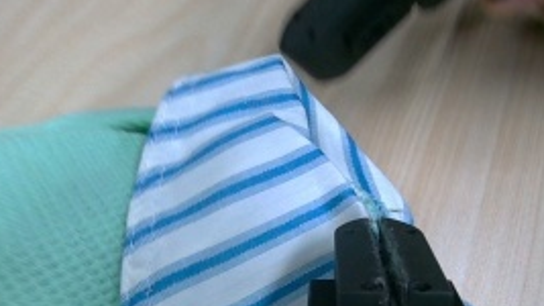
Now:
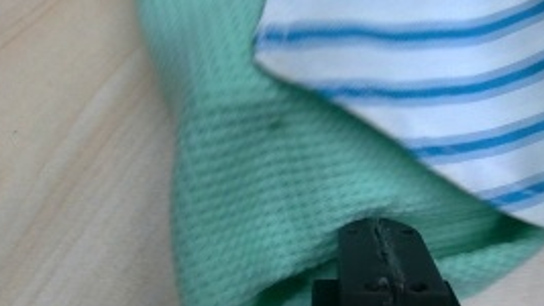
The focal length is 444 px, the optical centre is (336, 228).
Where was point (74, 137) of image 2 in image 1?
out of view
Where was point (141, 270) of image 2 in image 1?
out of view
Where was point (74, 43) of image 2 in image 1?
out of view
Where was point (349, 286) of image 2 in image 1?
on the gripper
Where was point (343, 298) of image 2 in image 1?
on the gripper
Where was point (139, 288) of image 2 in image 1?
out of view
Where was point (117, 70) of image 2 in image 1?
out of view
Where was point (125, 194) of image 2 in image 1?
out of view
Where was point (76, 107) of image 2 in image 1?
out of view
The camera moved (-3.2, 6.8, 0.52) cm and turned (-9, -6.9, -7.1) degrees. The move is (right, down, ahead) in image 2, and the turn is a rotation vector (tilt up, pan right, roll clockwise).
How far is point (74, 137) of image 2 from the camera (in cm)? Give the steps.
Same point in image 1: out of view, so can't triangulate
Depth by eye: about 11.8 cm
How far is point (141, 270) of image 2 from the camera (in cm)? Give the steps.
Same point in image 1: out of view, so can't triangulate
Depth by eye: about 11.2 cm
